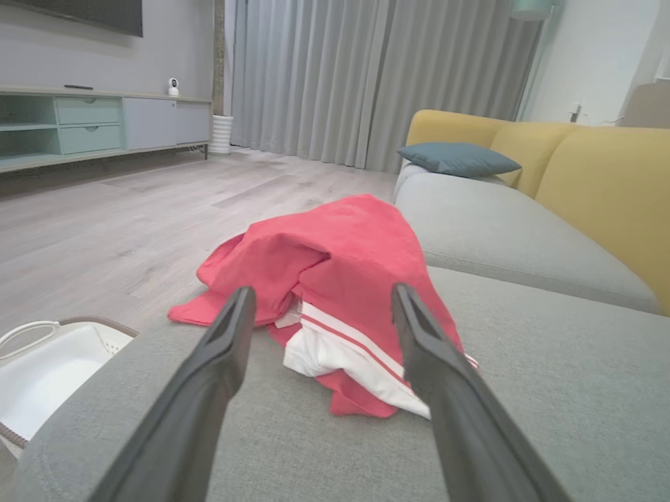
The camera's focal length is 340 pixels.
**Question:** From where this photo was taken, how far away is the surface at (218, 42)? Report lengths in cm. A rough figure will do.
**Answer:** about 314 cm

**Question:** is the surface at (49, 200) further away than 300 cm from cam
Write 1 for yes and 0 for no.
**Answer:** 0

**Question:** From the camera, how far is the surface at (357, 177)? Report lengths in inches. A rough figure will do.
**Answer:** about 131 in

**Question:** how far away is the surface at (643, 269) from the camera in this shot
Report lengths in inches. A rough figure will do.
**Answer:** about 32 in

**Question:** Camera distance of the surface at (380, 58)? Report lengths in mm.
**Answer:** about 3488 mm

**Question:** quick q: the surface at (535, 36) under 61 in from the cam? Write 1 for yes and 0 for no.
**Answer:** 0

